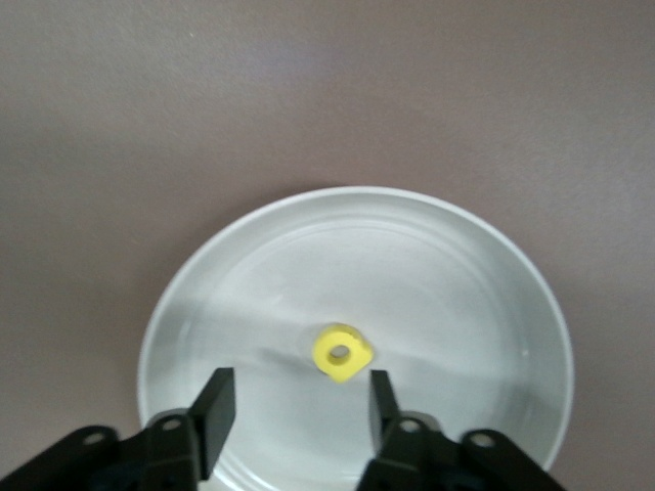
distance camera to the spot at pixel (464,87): 17.8 centimetres
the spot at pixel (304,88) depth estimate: 17.7 centimetres
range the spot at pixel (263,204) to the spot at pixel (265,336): 6.4 centimetres
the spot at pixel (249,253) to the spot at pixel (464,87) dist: 12.3 centimetres
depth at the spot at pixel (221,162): 18.3 centimetres
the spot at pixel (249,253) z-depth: 17.9 centimetres
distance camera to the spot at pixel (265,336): 19.5 centimetres
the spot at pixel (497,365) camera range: 19.7 centimetres
